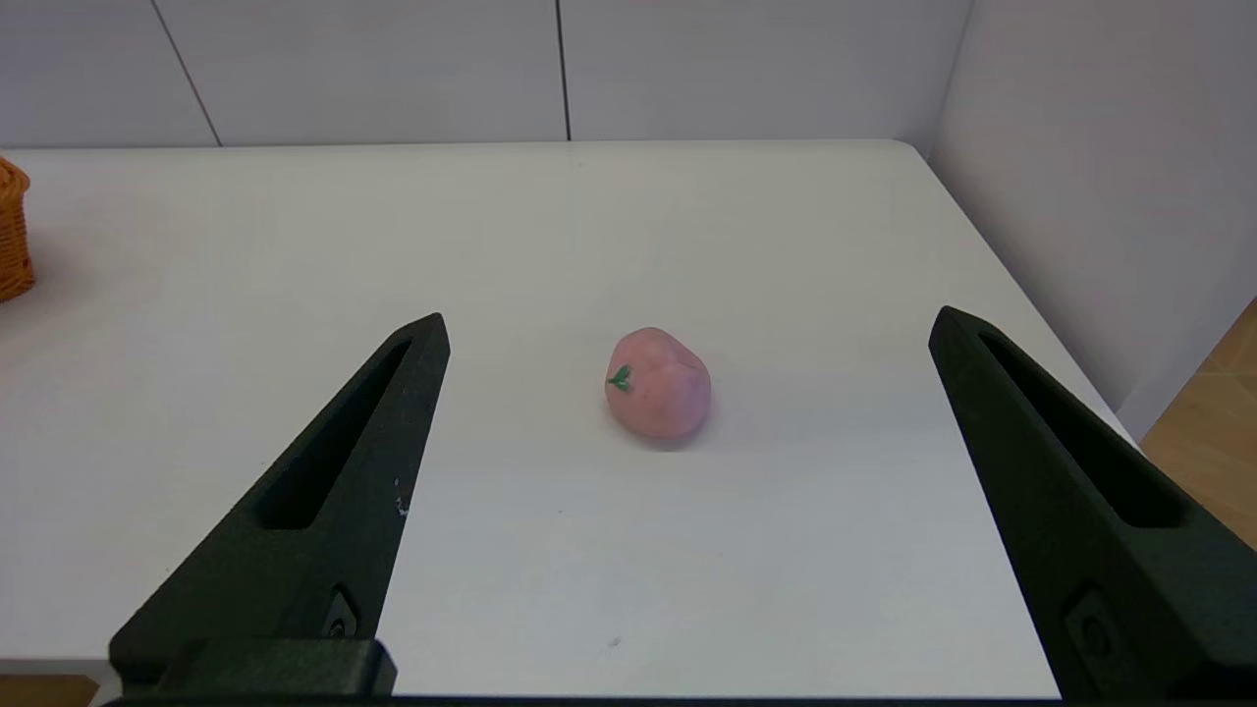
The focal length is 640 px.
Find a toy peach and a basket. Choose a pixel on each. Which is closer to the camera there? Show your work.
Toy peach: at (656, 386), depth ≈ 31.0 cm
Basket: at (15, 256), depth ≈ 45.7 cm
Depths: 31.0 < 45.7
Closer to the camera: toy peach
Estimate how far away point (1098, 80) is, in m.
0.417
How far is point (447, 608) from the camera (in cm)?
27.0
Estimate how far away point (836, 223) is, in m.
0.517
